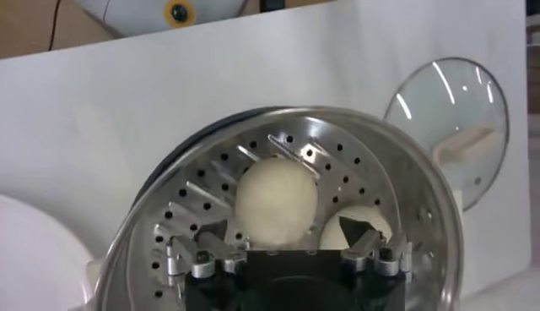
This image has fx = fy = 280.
I want to know how far the point at x=153, y=274 is from the camera. Measure in cm. Return JSON.
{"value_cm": 24.7}
distance camera the point at x=78, y=243
Measure in cm. Return JSON.
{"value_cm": 34.3}
Range to the point at x=143, y=85 (cm)? Return JSON.
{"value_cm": 36.6}
How far off is the point at x=483, y=251 from whoever took this picture (cm)? Return JSON.
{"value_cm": 55.9}
Please compare the point at x=440, y=100 and the point at x=423, y=170 and say which is nearer to the camera. Return JSON.
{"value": "point at x=423, y=170"}
Would you say the point at x=363, y=159 lies more than 20 centimeters from where the camera is? Return JSON.
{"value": true}
Distance of the point at x=143, y=85 relative to the point at x=363, y=159 (cm)? Return JSON.
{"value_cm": 29.1}
